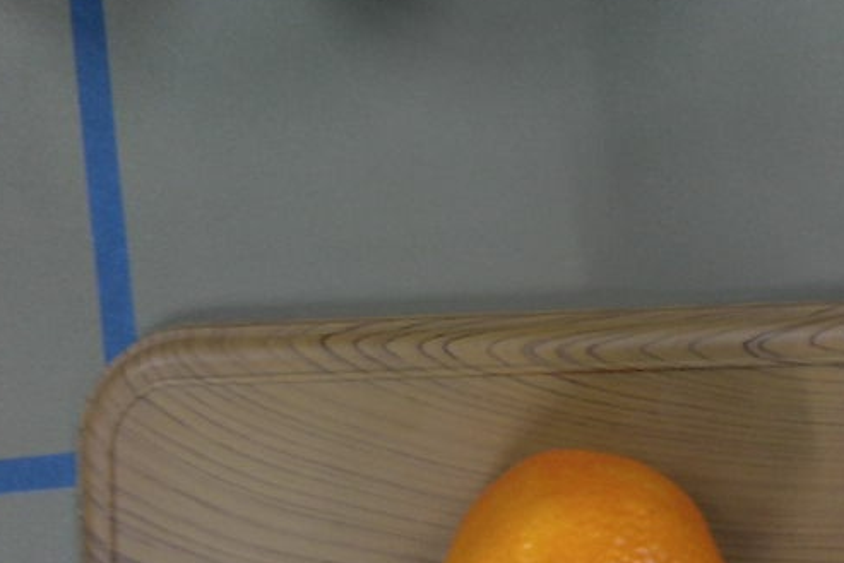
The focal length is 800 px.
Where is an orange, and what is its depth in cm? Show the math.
Position in the image: (577, 526)
Edges: (461, 527), (706, 527)
Span in pixels = 706 - 461 = 245 px
Physical span ≈ 5.6 cm
Depth = focal length · physical span / span in pixels = 800 · 5.6 / 245 = 18.3 cm
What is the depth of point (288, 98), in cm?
23.4
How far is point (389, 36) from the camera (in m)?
0.23
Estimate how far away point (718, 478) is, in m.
0.21
